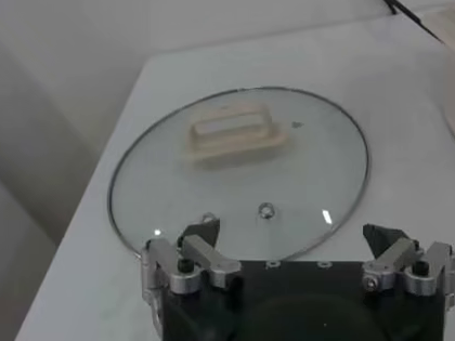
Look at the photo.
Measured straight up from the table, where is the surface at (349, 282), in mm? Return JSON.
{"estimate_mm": 142}
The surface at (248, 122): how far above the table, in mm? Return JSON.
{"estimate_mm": 52}
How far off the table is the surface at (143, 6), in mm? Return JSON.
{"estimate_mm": 88}
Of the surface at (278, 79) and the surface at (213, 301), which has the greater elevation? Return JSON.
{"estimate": "surface at (213, 301)"}
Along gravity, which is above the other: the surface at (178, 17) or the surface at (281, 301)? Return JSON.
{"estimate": "surface at (281, 301)"}
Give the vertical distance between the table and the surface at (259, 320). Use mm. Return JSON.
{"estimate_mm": 154}
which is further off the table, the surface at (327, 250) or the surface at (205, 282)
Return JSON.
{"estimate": "surface at (205, 282)"}
